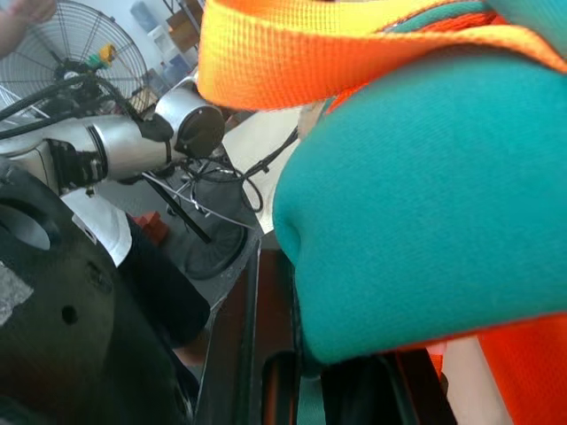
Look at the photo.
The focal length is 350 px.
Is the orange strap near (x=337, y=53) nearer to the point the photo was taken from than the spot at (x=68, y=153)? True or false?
true

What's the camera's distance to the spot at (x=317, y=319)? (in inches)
2 in from the camera.

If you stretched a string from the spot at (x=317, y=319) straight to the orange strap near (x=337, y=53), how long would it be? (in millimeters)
My estimate is 44 mm.

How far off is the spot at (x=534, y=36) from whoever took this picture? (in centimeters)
Roughly 5 cm from the viewpoint.

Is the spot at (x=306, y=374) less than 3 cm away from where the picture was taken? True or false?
false

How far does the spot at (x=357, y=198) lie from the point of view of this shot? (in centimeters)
I'd say 5 cm.

